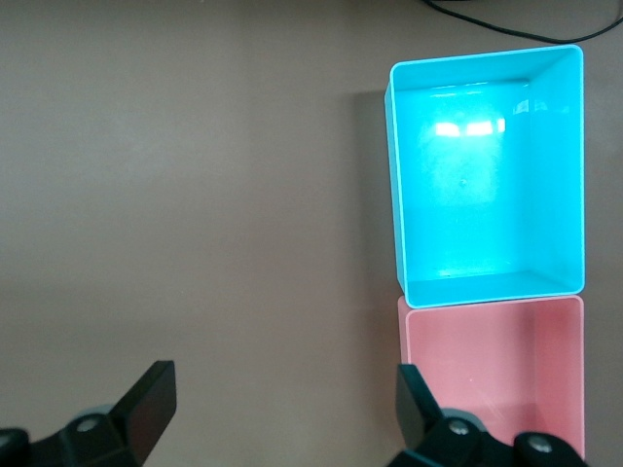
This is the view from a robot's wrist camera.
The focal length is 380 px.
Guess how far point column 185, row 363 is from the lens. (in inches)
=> The depth is 25 in.
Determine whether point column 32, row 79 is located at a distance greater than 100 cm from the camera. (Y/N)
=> N
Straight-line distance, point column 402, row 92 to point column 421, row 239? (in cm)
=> That's roughly 23 cm.
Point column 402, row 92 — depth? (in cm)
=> About 57 cm from the camera.
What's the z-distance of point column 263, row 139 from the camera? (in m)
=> Maybe 0.58 m.
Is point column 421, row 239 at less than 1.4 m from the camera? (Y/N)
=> Y
